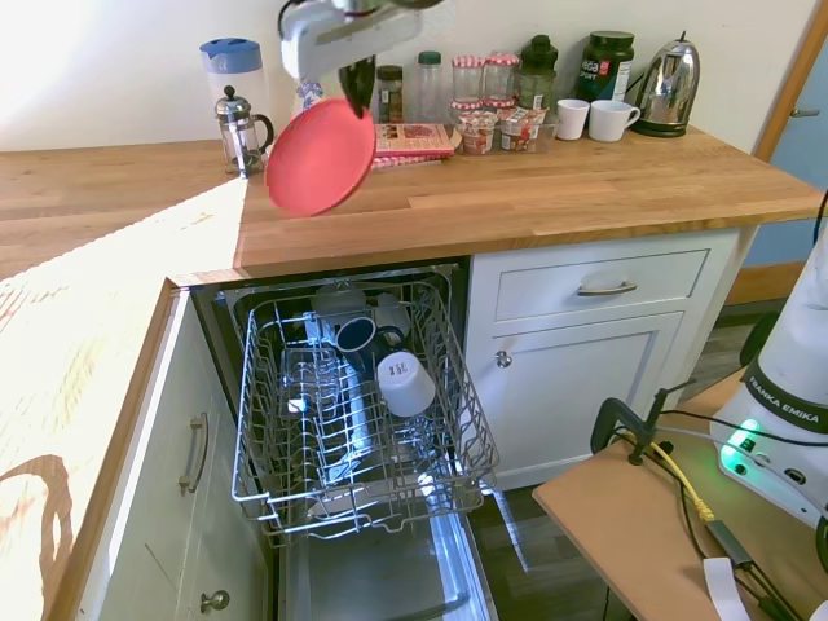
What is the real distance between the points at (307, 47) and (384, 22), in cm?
11.5
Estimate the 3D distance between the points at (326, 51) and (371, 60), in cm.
8.4
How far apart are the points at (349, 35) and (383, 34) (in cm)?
5.4
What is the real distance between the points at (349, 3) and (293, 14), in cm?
6.7
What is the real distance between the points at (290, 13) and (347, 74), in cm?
11.7
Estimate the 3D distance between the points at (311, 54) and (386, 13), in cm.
11.6
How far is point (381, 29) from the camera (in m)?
0.663
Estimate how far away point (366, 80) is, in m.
0.719
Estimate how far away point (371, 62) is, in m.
0.702
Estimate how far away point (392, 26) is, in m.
0.672
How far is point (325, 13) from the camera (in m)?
0.601
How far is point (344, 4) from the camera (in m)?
0.591
